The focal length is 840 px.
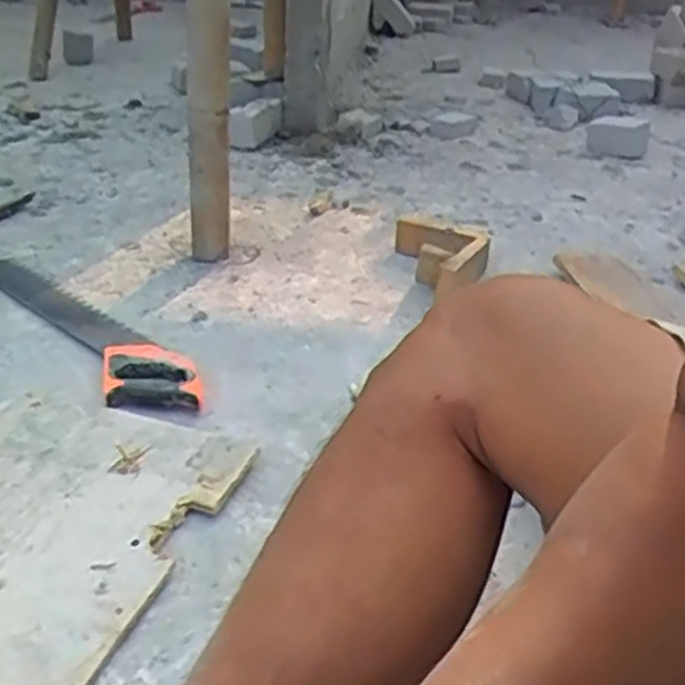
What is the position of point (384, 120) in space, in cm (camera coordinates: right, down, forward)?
(10.4, -54.9, 207.7)

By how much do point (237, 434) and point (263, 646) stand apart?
479 mm

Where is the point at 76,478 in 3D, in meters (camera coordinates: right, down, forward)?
(-0.265, 0.135, 0.831)

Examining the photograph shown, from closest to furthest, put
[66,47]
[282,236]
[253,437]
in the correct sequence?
[253,437] → [282,236] → [66,47]

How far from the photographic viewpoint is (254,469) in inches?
34.67

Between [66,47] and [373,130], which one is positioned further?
[66,47]

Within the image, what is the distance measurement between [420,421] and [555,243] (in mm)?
1030

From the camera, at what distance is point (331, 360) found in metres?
1.087

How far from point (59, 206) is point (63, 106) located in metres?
0.685

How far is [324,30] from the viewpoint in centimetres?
191.5

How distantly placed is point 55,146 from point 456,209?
0.858 meters

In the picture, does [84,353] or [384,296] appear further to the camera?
[384,296]

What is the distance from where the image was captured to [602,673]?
0.299m

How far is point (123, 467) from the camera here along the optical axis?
0.842 metres

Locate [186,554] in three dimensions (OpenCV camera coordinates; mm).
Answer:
(-143, 194, 765)

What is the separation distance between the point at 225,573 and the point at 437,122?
1.590 metres

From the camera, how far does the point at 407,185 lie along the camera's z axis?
67.00 inches

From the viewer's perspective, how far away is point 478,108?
224.3cm

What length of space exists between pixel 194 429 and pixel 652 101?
6.230 ft

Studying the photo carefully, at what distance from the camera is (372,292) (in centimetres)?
126.7

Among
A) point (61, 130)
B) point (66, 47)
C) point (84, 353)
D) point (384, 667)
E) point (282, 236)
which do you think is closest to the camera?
point (384, 667)

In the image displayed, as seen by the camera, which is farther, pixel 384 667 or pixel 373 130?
pixel 373 130

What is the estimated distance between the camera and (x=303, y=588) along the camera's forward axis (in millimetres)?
472
